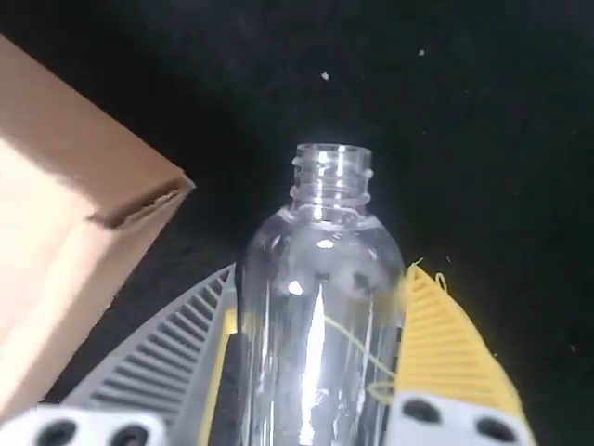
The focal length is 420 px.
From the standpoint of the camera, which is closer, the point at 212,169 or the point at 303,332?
the point at 303,332

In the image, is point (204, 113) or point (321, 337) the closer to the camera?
point (321, 337)

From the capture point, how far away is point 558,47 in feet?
0.467

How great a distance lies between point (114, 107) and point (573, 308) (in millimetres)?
195

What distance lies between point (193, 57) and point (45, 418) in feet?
0.445

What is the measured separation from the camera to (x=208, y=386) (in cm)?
9.7

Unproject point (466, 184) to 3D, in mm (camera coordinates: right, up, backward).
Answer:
(63, 14, -155)

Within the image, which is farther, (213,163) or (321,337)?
(213,163)

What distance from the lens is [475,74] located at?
148 mm

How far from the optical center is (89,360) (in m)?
0.200

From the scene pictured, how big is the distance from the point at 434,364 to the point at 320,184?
52 mm

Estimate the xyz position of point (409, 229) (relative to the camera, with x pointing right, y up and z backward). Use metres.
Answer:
(0.043, -0.003, -0.161)

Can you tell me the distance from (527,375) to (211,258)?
0.133m

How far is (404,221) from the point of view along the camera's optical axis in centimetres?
16.1

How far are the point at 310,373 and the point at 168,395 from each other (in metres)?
0.045

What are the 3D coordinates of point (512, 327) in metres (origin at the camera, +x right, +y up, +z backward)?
(0.082, -0.040, -0.160)

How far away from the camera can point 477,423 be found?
0.077 metres

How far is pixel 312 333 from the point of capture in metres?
0.118

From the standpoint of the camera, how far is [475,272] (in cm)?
15.9

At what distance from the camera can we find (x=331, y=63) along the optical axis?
157 mm
